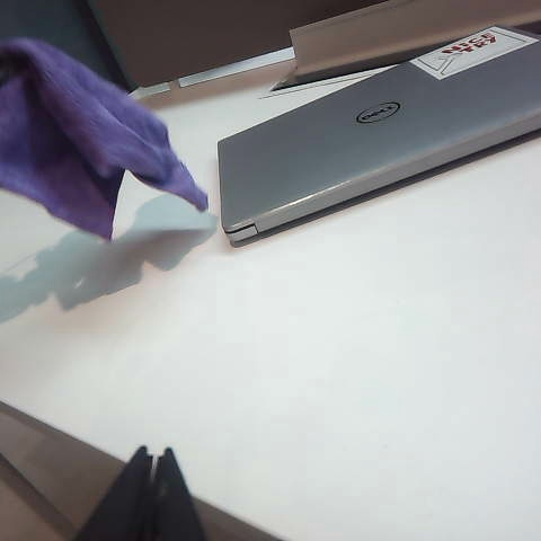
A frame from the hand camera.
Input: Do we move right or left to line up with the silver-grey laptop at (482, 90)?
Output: Right.
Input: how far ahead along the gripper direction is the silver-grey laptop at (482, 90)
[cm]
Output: 38.5 centimetres.
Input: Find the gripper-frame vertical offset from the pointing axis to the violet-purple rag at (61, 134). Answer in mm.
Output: Down: 40 millimetres.
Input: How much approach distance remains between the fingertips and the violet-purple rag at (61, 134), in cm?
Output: 33.7 centimetres.
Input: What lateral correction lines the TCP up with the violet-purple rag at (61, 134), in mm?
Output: Left: 112 millimetres.
